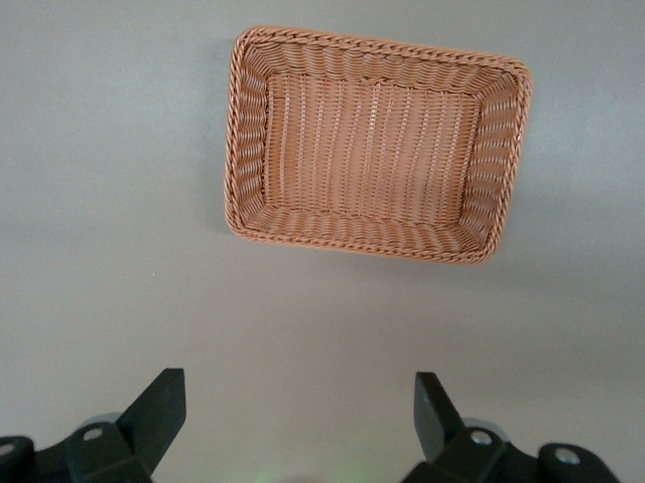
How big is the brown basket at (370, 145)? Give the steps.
Physical size ≈ 34.5 cm
Edges: (228, 128), (517, 162)
Size in pixels = sqrt((517 - 228)^2 + (162 - 128)^2) = 291 px
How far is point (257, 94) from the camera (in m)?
0.48
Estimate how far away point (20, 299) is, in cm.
57.8
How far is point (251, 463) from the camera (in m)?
0.66
